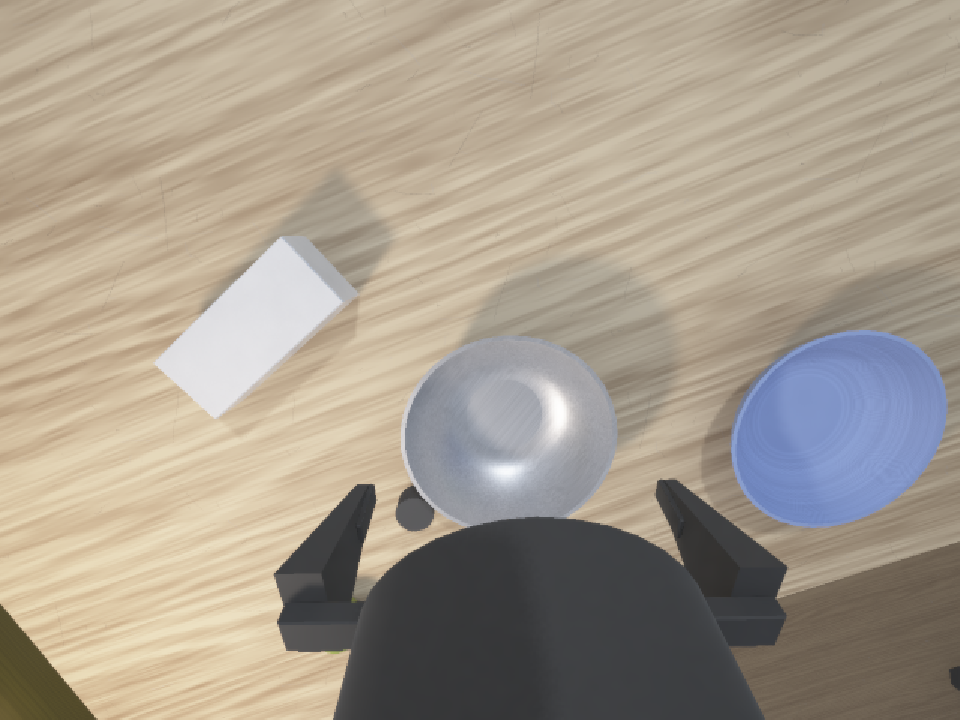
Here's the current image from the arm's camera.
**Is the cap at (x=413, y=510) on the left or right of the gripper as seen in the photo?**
left

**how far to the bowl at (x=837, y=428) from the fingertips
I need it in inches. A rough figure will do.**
13 inches

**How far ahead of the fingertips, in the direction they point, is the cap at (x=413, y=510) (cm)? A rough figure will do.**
14 centimeters

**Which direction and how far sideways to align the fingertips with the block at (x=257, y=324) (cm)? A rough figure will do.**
left 16 centimeters

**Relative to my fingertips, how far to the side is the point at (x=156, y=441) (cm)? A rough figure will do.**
left 27 centimeters

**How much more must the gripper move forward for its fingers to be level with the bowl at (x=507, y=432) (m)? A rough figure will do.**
0.17 meters

